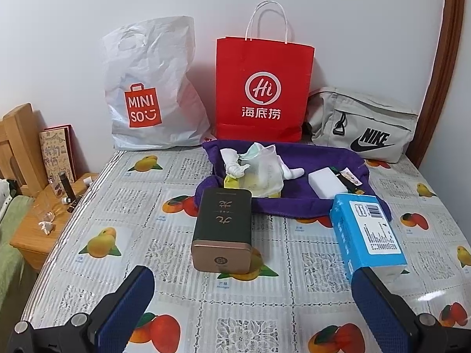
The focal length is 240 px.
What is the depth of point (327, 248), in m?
0.39
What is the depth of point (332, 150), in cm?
58.1
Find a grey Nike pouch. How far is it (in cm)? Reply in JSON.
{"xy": [364, 128], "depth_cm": 57.6}
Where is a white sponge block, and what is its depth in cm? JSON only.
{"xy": [329, 181], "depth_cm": 46.5}
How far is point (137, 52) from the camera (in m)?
0.39
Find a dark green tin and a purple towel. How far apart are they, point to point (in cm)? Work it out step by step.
Dark green tin: pixel (224, 230), depth ≈ 32.1 cm
Purple towel: pixel (296, 203), depth ≈ 41.5 cm
Difference across the image ≈ 12.0 cm
Depth difference = 41.5 - 32.1 = 9.4 cm
Total distance = sqrt(difference across the image^2 + depth difference^2) = sqrt(12.0^2 + 9.4^2) = 15.2 cm
